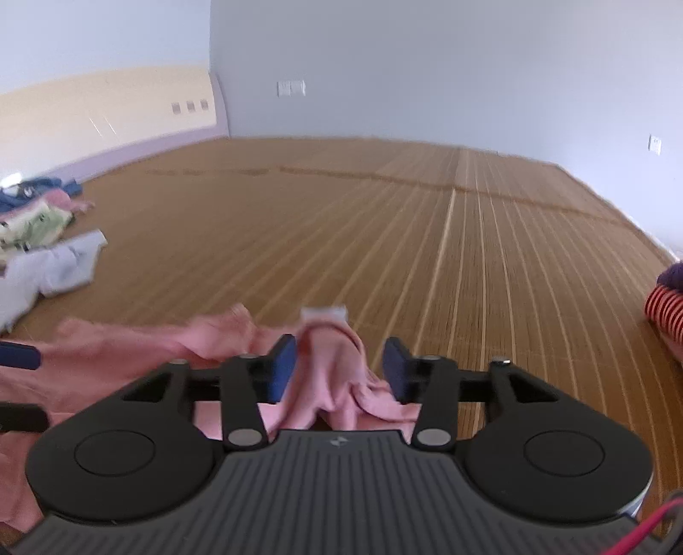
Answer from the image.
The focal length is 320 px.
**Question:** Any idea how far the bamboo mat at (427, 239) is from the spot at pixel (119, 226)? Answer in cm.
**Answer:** 54.4

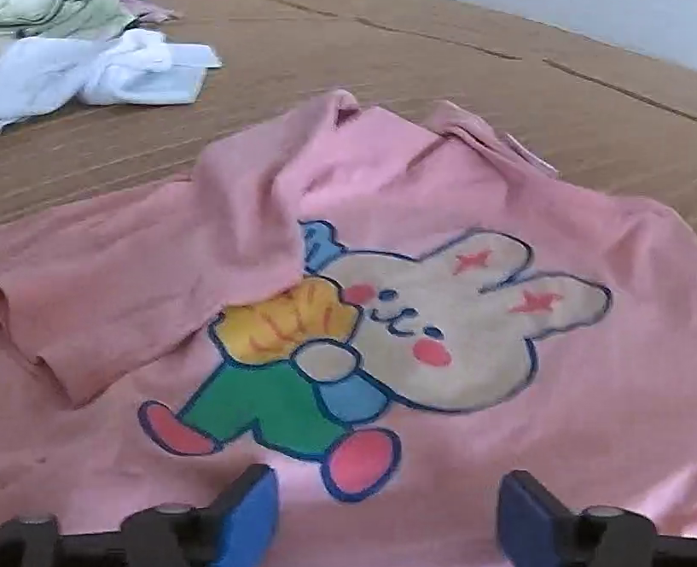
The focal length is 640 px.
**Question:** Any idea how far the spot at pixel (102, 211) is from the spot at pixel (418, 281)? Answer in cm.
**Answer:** 17.7

